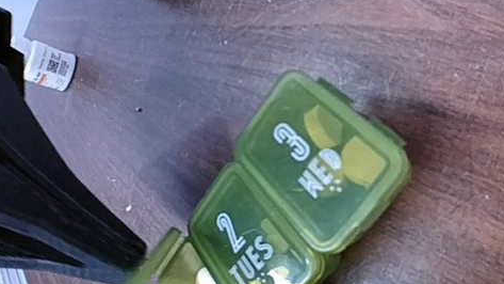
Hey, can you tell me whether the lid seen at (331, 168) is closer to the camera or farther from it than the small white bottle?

Closer.

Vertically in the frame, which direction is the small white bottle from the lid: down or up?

Up.

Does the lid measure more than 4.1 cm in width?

No.

